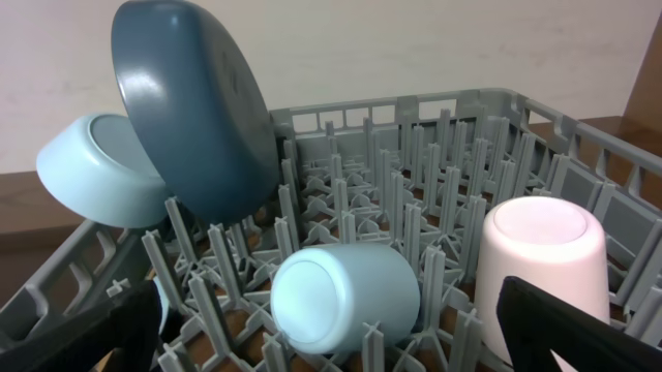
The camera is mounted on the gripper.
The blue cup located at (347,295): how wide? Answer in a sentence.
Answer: The real-world width of the blue cup located at (347,295) is close to 0.063 m.
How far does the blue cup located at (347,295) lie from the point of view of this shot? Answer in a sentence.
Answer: The blue cup located at (347,295) is at a depth of 0.181 m.
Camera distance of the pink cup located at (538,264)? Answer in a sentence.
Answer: The distance from the camera to the pink cup located at (538,264) is 0.168 m.
